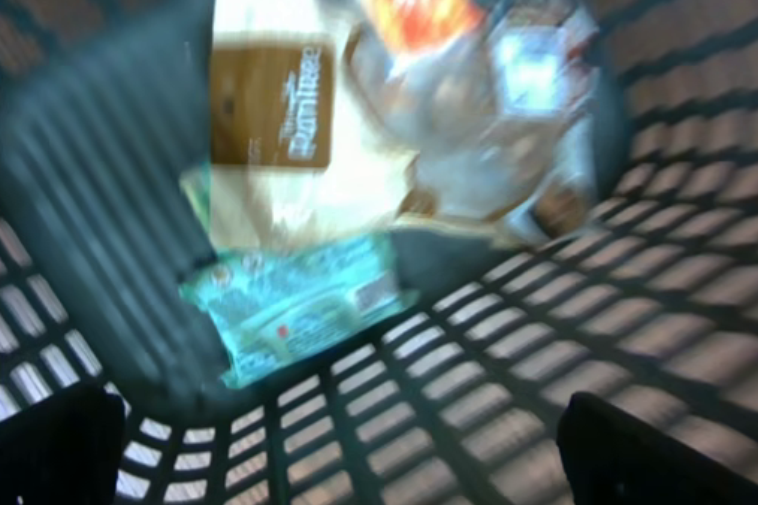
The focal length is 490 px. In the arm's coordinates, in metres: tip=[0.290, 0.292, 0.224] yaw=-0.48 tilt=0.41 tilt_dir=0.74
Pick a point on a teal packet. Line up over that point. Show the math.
Teal packet: at (287, 304)
Where the gripper would land: (289, 275)
Error right in the picture: about -0.001 m
Error up in the picture: about -0.016 m
Picture right, in the arm's axes = (cos(yaw), sin(yaw)) = (cos(-0.48), sin(-0.48)) = (0.887, -0.462)
Picture up, in the arm's axes = (-sin(yaw), cos(yaw)) = (0.462, 0.887)
Move = error right * picture right + error up * picture up = -0.001 * (0.887, -0.462) + (-0.016) * (0.462, 0.887) = (-0.008, -0.014) m
Goal = tip + move = (0.290, 0.292) + (-0.008, -0.014) = (0.282, 0.278) m
Distance to move = sqrt((-0.008)^2 + (-0.014)^2) = 0.016 m
Lined up to begin with (within 0.02 m)? 0.016 < 0.02, so yes
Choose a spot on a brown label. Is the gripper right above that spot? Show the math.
Brown label: at (271, 79)
Where the gripper would land: (289, 275)
Error right in the picture: about -0.010 m
Error up in the picture: about 0.104 m
Picture right, in the arm's axes = (cos(yaw), sin(yaw)) = (cos(-0.48), sin(-0.48)) = (0.887, -0.462)
Picture up, in the arm's axes = (-sin(yaw), cos(yaw)) = (0.462, 0.887)
Move = error right * picture right + error up * picture up = -0.010 * (0.887, -0.462) + 0.104 * (0.462, 0.887) = (0.039, 0.097) m
Goal = tip + move = (0.290, 0.292) + (0.039, 0.097) = (0.329, 0.389) m
Distance to move = sqrt(0.039^2 + 0.097^2) = 0.105 m
Lined up (within 0.02 m)? 0.105 >= 0.02, so no
